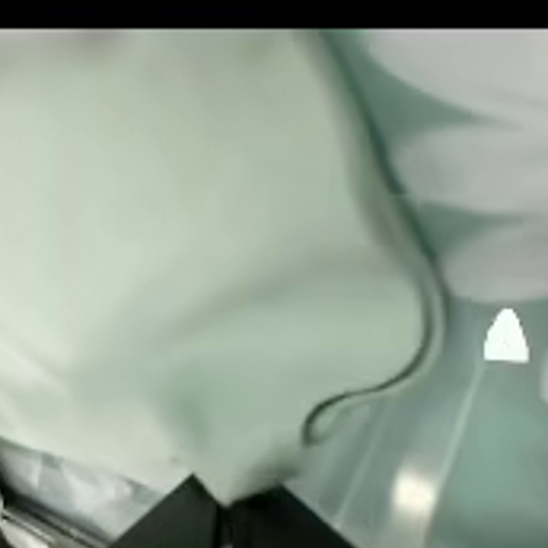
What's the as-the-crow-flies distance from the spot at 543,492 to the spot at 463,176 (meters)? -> 0.085m
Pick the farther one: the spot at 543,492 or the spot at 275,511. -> the spot at 543,492
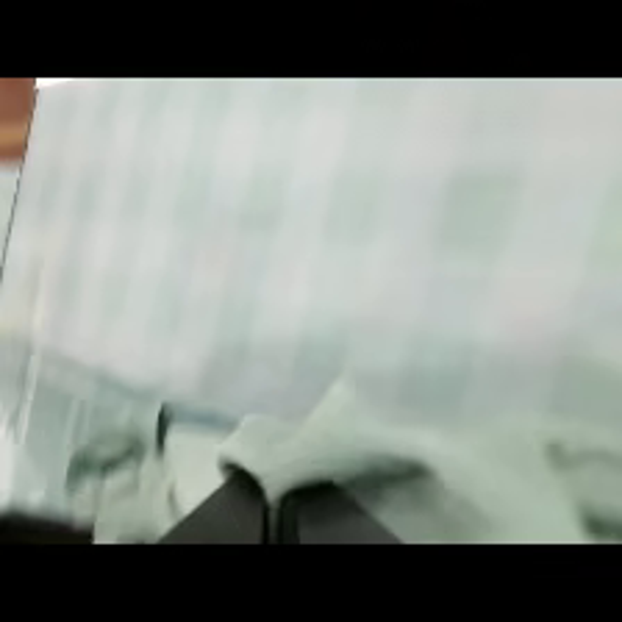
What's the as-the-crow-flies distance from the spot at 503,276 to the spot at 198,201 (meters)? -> 0.248m
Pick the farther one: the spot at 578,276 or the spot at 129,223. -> the spot at 129,223
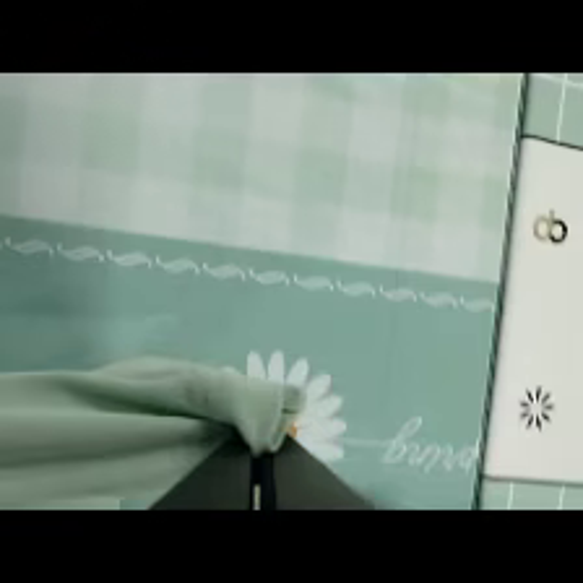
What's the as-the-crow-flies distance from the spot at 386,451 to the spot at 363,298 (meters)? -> 0.135m
